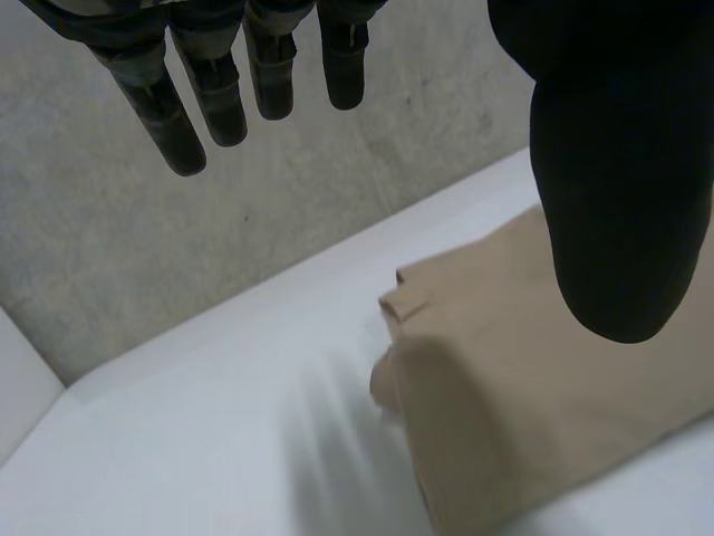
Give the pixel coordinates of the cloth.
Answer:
[524, 370]

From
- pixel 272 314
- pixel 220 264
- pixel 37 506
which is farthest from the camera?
pixel 220 264

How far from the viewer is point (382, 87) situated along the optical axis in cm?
67.5

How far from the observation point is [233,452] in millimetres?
290

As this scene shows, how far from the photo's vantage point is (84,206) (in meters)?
0.616

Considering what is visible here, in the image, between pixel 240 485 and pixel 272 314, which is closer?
pixel 240 485

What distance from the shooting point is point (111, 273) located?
645 millimetres

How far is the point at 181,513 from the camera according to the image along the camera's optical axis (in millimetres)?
259

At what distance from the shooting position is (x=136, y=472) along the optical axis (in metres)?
0.323

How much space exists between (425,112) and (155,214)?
445 mm

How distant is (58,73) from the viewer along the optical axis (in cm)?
57.2

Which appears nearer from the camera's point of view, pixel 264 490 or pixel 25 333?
pixel 264 490

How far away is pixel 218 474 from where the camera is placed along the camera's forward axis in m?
0.277

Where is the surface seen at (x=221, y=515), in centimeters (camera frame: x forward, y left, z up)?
(24.4, 7.7, -13.7)

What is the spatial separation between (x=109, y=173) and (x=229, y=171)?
6.43 inches

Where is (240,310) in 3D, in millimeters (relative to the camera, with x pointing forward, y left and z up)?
(595, 160, -53)

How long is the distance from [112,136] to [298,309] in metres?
0.374

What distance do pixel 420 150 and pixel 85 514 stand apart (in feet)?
2.042
